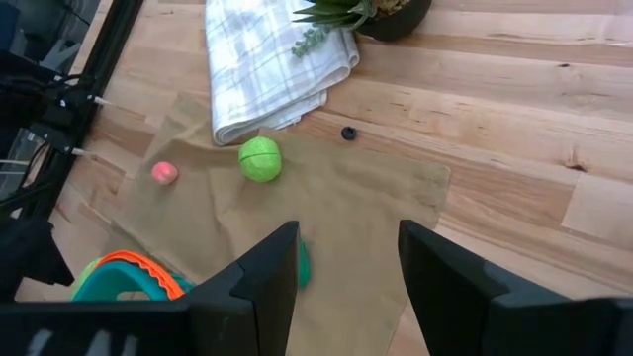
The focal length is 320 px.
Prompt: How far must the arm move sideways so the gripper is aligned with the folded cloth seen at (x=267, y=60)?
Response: 7.9 cm to the left

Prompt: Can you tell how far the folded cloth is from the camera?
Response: 40.3 cm

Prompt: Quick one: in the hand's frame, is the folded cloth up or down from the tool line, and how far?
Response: 5.2 cm up

